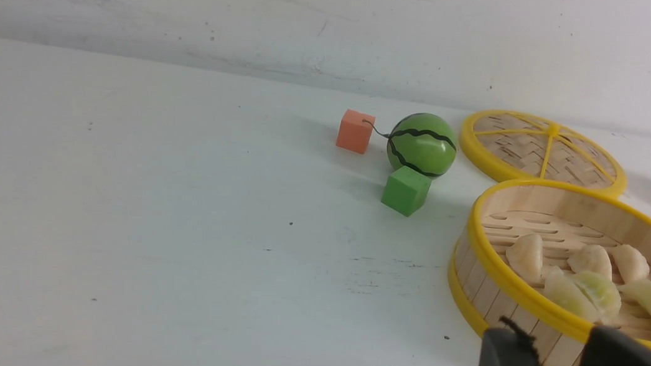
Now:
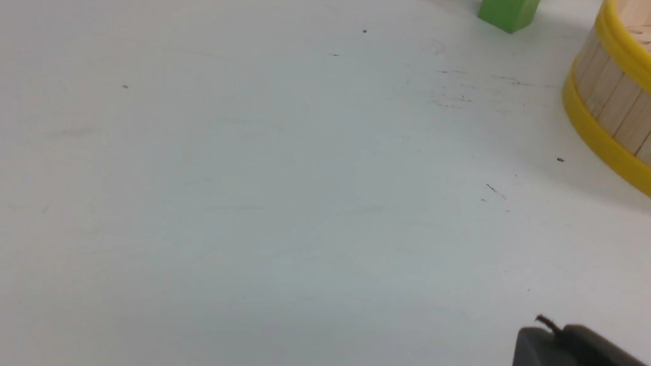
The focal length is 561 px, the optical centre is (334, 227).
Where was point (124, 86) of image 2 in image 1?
[93, 297]
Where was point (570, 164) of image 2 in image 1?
[454, 340]
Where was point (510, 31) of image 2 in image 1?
[407, 214]
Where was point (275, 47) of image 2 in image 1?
[217, 245]
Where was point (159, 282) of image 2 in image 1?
out of view
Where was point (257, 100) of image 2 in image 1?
[205, 301]
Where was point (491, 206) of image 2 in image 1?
out of view
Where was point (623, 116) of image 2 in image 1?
[489, 305]
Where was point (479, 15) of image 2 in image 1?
[382, 200]
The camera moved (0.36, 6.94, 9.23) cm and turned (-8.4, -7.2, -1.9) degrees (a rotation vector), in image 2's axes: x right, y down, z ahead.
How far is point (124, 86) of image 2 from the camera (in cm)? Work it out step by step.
Same point in image 1: (93, 297)
Lens distortion: small
With the camera's turn undone = (93, 297) rotated by (8.4, 7.2, 1.9) degrees = (173, 207)
Parallax in y = 207 - 86 = 121 px
Pixels from centre = 207 - 227 = -20 px
Depth = (focal length · move down - pixels from centre · move ahead) / parallax = (561 · 6.94 - (-20) · 9.23) / 121 = (3893.34 - (-184.6)) / 121 = 4077.94 / 121 = 33.7 cm
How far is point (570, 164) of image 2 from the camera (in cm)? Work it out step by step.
Same point in image 1: (454, 340)
Lens distortion: small
With the camera's turn undone = (454, 340) rotated by (8.4, 7.2, 1.9) degrees = (525, 264)
Parallax in y = 264 - 164 = 100 px
Pixels from centre = 264 - 227 = 37 px
Depth = (focal length · move down - pixels from centre · move ahead) / parallax = (561 · 6.94 - 37 · 9.23) / 100 = (3893.34 - 341.51) / 100 = 3551.83 / 100 = 35.5 cm
